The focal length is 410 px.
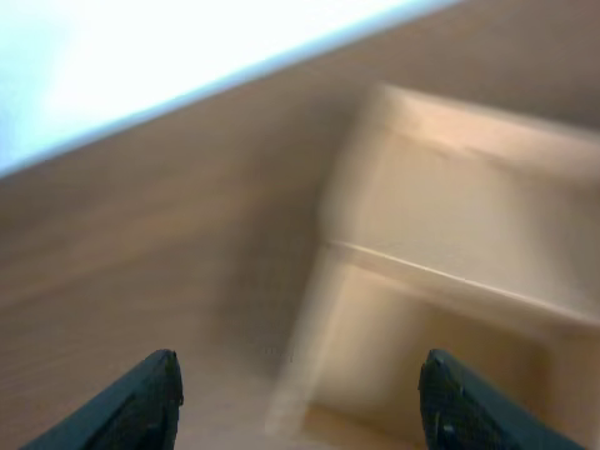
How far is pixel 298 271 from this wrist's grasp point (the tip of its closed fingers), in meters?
0.296

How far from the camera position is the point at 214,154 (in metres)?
0.430

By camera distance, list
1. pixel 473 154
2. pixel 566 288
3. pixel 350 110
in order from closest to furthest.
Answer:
pixel 566 288, pixel 473 154, pixel 350 110

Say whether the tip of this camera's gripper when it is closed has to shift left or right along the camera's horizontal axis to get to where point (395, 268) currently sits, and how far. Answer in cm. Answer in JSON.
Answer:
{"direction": "right", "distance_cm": 8.8}

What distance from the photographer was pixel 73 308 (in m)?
0.424

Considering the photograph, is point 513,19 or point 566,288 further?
point 513,19

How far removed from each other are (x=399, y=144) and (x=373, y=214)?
0.247ft

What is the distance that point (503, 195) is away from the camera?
1.220ft

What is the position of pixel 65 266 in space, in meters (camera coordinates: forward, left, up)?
(0.434, 0.250, -0.045)

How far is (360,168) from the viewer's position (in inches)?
15.76

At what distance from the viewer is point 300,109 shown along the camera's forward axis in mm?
424

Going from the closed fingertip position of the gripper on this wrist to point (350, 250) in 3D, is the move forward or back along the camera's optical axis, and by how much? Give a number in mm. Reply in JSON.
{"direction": "forward", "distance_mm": 291}

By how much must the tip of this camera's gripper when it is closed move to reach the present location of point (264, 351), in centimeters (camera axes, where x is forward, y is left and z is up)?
(28.6, 3.4, -8.5)

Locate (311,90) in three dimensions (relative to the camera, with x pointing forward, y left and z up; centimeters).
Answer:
(42.6, -1.3, 14.1)

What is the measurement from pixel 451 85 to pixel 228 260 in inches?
11.14

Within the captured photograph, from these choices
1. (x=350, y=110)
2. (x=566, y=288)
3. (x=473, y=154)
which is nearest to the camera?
(x=566, y=288)

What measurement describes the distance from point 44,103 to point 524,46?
47.8cm

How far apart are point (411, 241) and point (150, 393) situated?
0.329 metres

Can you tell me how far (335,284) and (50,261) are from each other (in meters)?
0.308

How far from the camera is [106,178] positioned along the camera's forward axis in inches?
17.60

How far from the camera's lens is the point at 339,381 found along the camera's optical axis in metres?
0.365

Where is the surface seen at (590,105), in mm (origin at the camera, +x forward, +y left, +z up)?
(374, -274, 113)

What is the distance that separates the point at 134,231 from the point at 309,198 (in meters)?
0.188

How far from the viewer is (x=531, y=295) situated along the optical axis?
1.151 ft

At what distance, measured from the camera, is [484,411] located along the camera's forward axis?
6.4 centimetres

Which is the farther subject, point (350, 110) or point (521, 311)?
point (350, 110)
